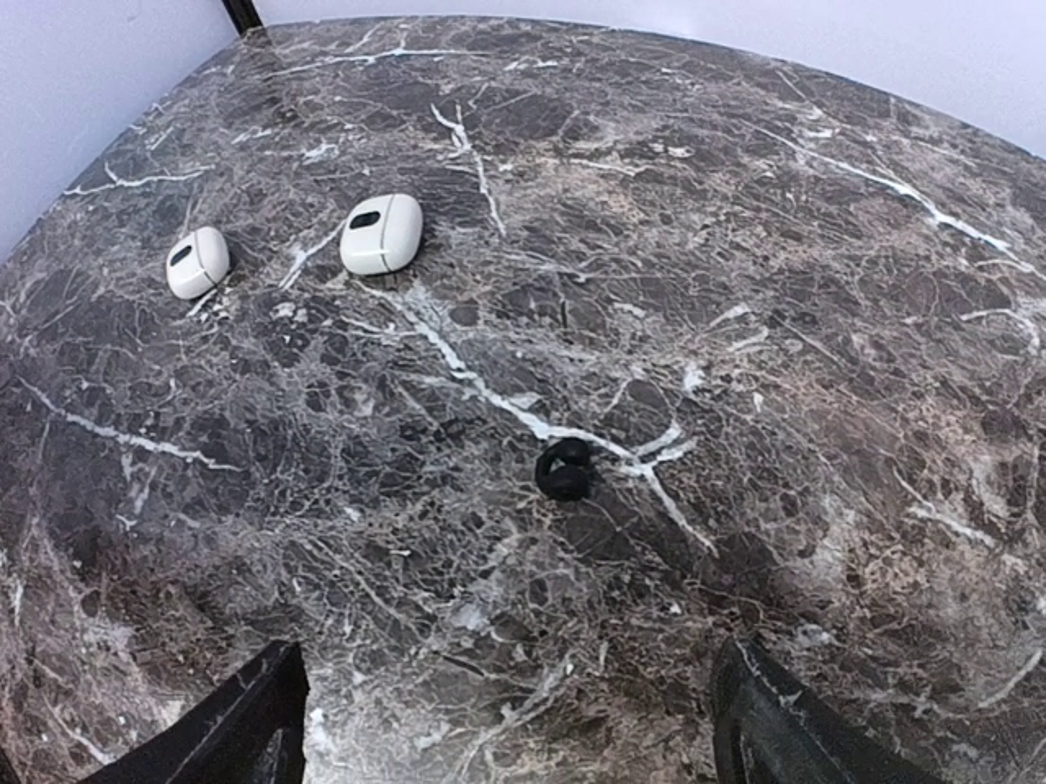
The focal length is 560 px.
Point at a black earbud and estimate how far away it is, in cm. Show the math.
Position in the image: (564, 482)
Edges: (536, 469), (587, 469)
Size in the image = 587 - 536 = 51 px
True size: about 2.1 cm
Distance from the camera = focal length * true size / size in the image = 560 * 2.1 / 51 = 23.1 cm
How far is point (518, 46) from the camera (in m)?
0.422
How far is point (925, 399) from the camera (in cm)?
21.0
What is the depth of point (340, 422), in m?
0.258
